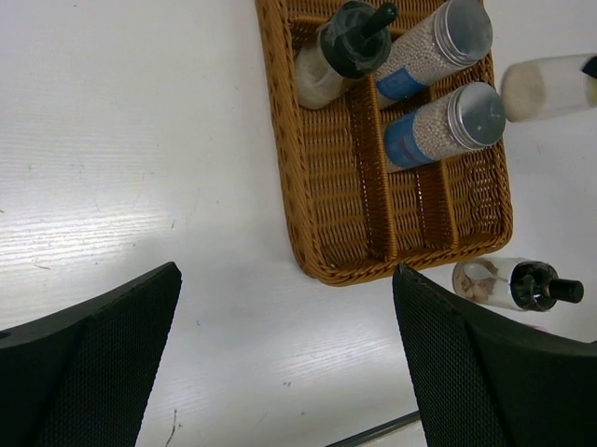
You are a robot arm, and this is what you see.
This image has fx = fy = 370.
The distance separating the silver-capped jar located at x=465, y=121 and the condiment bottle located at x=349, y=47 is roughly 11.8 centimetres.
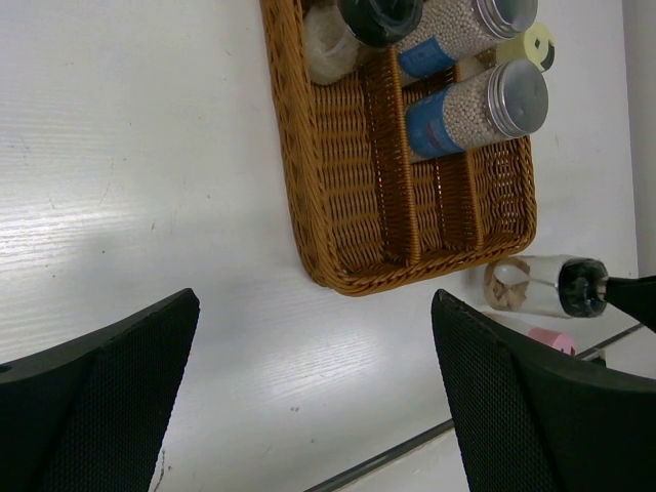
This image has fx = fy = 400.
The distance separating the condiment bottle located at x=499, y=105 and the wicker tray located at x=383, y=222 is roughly 16.1 centimetres.
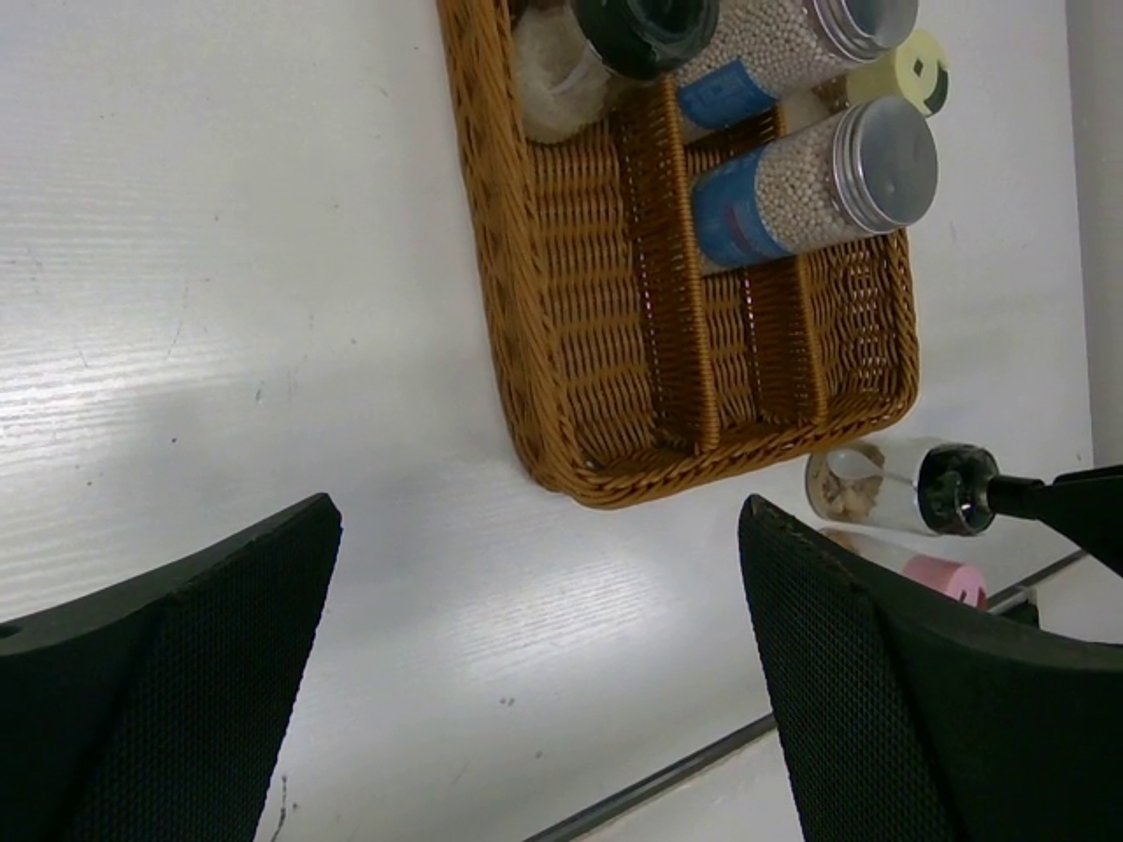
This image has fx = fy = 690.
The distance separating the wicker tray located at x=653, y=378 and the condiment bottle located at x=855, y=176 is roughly 16.4 centimetres.
